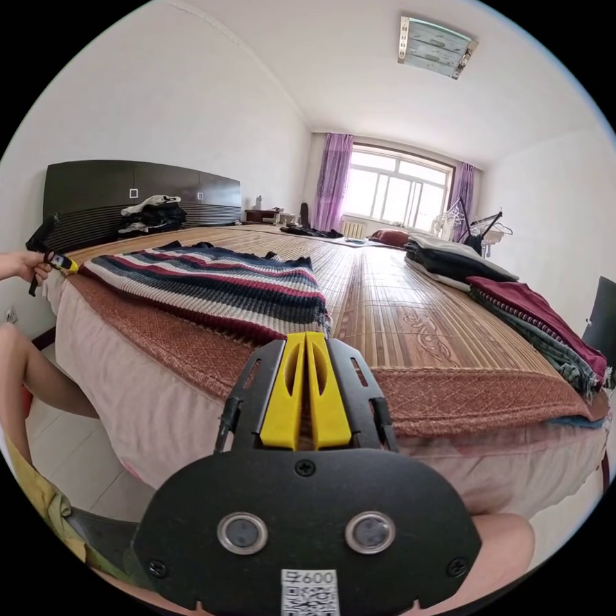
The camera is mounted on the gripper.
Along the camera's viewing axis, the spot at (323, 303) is 35 centimeters out.
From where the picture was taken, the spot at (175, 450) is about 14 centimeters away.
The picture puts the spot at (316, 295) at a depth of 36 centimeters.
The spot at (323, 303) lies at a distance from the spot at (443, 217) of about 484 centimeters.
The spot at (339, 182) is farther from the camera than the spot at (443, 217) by 116 centimeters.
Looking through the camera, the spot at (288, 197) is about 446 centimeters away.
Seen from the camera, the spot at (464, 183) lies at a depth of 353 centimeters.
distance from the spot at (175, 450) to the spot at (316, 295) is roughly 31 centimeters
